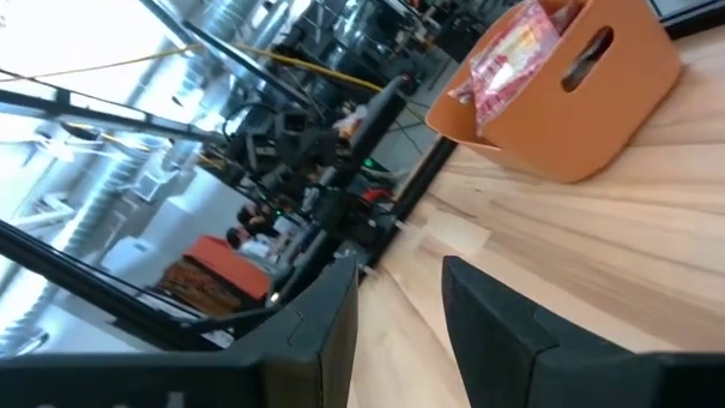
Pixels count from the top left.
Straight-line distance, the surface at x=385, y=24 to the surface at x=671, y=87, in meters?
4.75
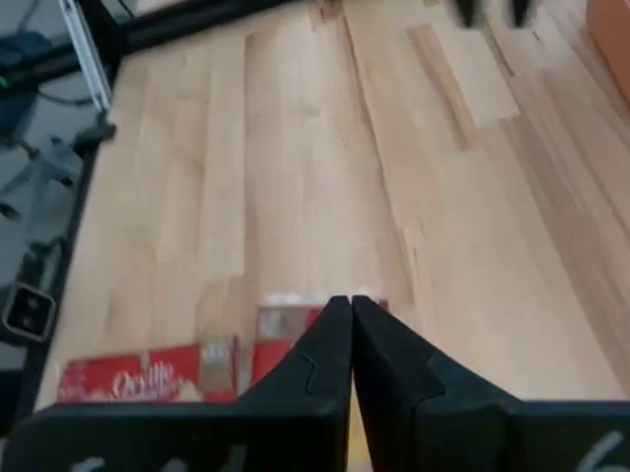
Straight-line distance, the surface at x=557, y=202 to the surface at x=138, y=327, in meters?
0.36
